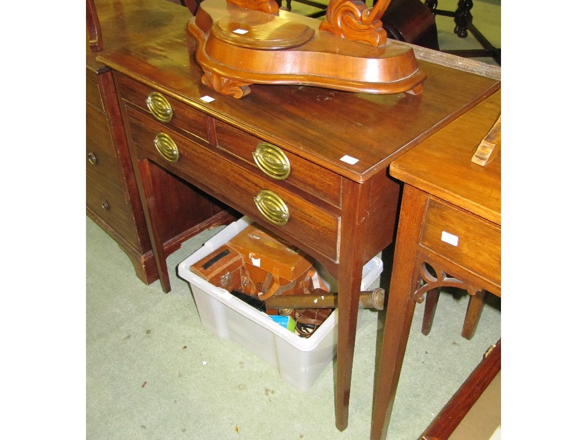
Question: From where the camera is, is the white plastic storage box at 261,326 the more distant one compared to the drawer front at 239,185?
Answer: Yes.

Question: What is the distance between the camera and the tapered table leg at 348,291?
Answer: Approx. 6 ft.

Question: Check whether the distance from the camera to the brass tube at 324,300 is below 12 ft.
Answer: Yes.

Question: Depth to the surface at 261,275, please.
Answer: Approx. 8 ft.

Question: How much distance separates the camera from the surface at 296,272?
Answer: Approx. 8 ft.

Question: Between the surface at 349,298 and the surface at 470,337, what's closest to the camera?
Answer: The surface at 349,298.

